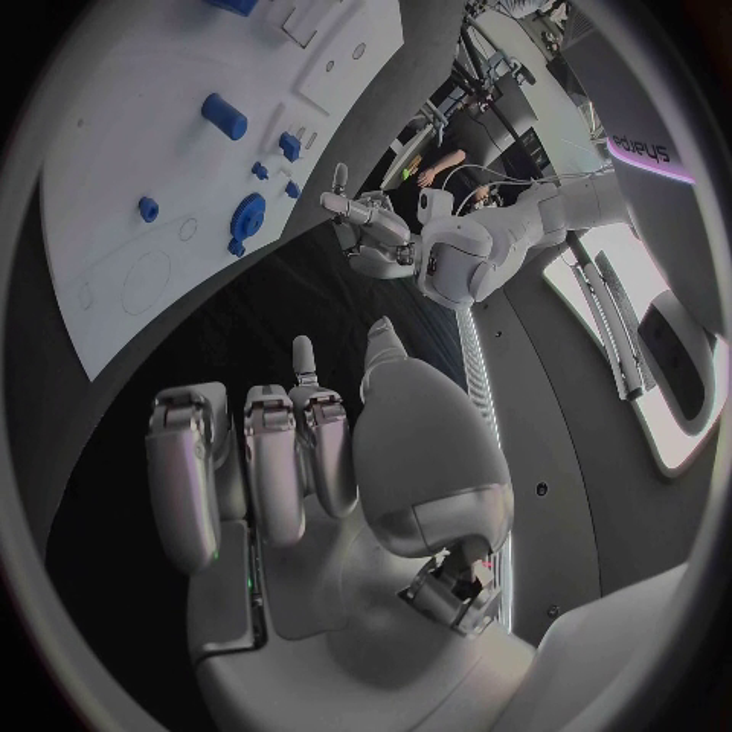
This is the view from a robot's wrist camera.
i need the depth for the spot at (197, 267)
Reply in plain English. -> Maybe 20.6 cm.
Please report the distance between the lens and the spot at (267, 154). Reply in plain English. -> Roughly 18.5 cm from the viewpoint.
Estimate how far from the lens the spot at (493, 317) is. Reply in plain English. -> The spot at (493, 317) sits about 225.2 cm away.
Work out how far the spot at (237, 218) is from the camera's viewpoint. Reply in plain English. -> The camera is 21.2 cm from the spot at (237, 218).
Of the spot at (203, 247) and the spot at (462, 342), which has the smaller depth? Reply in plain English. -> The nearer one is the spot at (203, 247).
